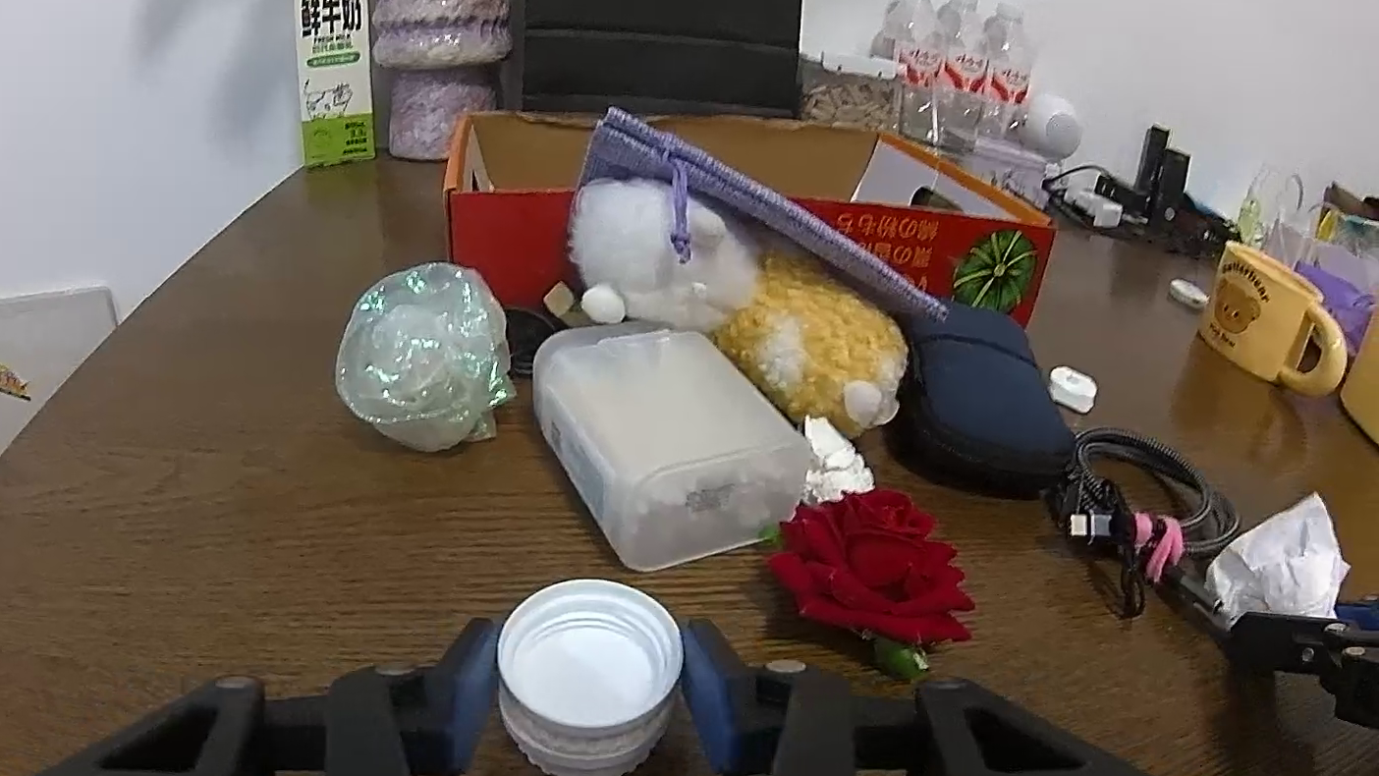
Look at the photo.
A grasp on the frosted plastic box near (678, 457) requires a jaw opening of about 6.7 cm.
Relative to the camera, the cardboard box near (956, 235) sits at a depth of 34.0 cm.
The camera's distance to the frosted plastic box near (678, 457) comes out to 20.9 cm.
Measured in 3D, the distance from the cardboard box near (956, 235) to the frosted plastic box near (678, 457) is 24.2 cm.
